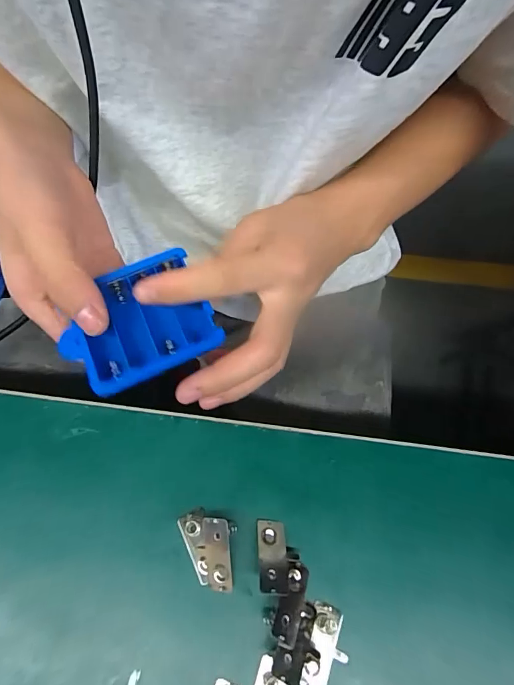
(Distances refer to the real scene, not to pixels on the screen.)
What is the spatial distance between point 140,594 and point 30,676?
48 mm

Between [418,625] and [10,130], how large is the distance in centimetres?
32.0

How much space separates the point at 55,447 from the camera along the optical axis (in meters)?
0.191

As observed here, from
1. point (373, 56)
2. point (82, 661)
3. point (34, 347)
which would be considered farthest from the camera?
point (34, 347)

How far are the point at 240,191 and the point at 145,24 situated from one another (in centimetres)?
12.4

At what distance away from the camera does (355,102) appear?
0.635 feet

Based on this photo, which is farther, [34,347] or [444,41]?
[34,347]

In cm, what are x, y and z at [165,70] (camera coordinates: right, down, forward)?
(-5.6, -16.7, 22.8)

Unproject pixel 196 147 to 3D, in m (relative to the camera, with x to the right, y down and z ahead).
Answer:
(-0.045, -0.143, 0.275)

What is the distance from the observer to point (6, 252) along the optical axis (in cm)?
20.0

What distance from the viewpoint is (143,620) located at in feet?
0.550

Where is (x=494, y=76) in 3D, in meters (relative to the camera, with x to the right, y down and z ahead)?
(0.164, -0.184, 0.264)

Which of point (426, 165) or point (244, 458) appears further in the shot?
point (426, 165)

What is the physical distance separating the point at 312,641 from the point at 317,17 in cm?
28.3

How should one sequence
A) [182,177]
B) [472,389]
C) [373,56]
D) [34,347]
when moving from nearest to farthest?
[373,56], [182,177], [34,347], [472,389]

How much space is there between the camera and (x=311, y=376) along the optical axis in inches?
12.11

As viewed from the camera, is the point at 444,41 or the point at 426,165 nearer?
the point at 444,41

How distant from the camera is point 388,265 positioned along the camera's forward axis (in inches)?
14.56

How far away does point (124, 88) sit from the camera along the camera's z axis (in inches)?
9.17

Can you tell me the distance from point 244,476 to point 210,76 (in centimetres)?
22.4

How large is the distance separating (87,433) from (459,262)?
3.469ft

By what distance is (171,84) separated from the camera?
235 millimetres

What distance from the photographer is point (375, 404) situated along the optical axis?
32.3cm
